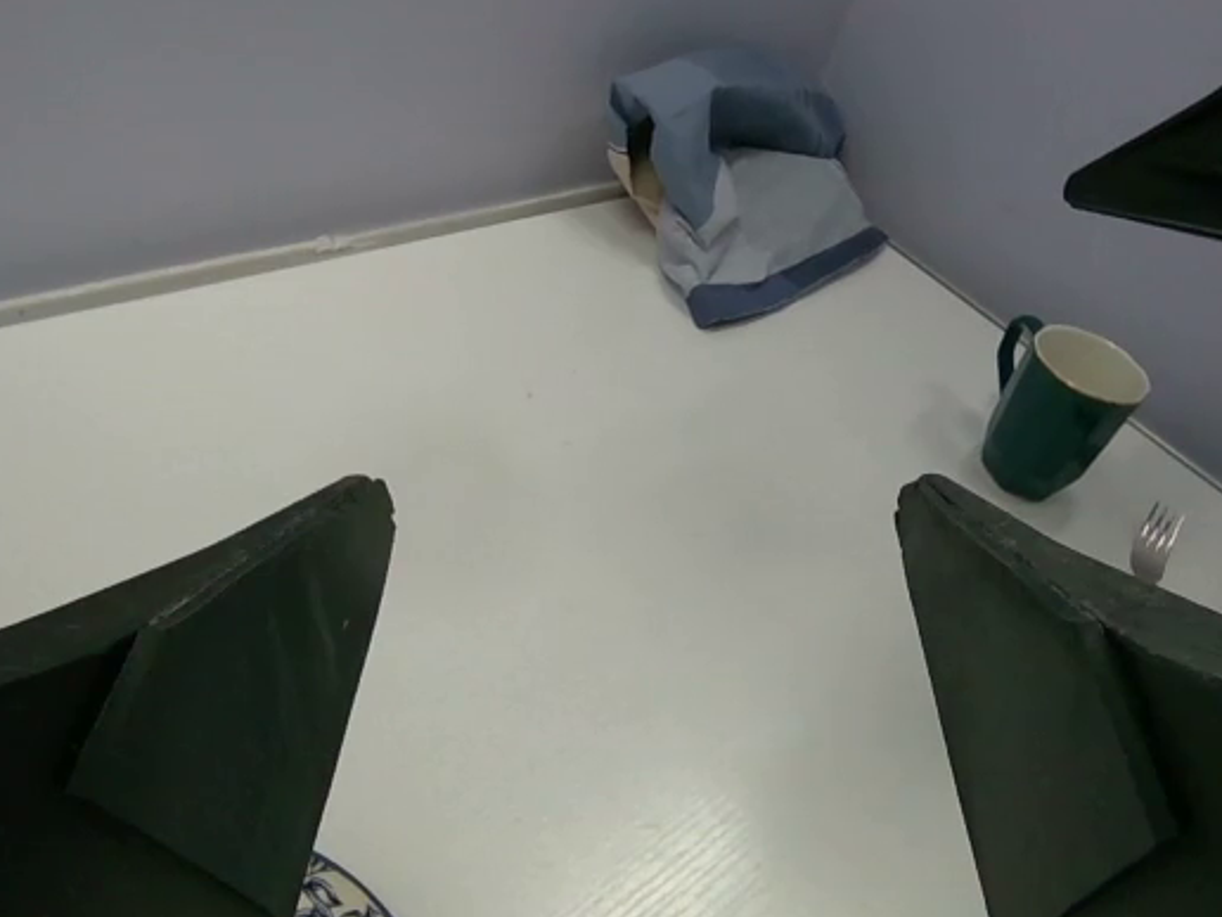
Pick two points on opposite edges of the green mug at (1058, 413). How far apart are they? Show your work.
True size: about 12.5 cm
Edge pixels: (1031, 497), (1085, 333)
Size in pixels = sqrt((1085 - 1031)^2 + (497 - 333)^2) = 173 px
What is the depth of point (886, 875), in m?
0.444
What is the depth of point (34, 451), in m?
0.503
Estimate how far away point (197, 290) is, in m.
0.633
